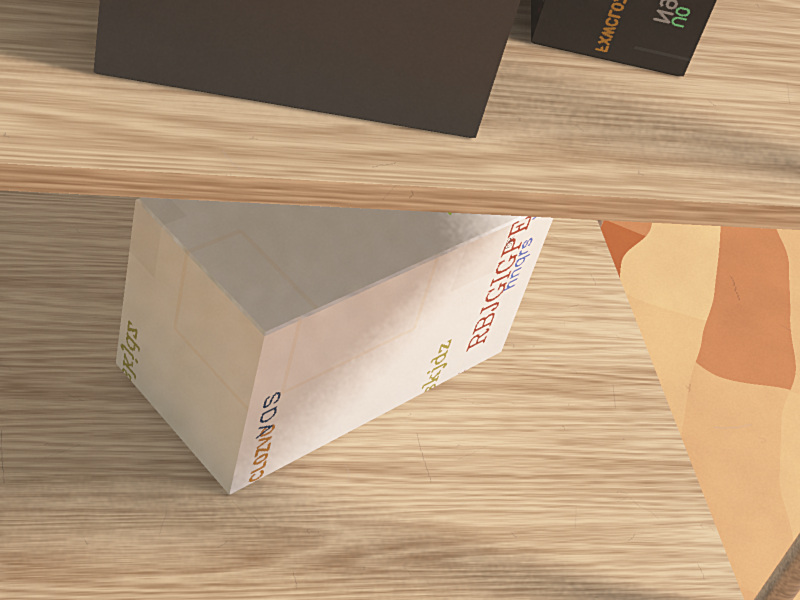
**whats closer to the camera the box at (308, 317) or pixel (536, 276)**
The box at (308, 317).

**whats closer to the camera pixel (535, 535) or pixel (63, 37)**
Pixel (63, 37).

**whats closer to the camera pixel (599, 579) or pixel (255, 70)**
Pixel (255, 70).

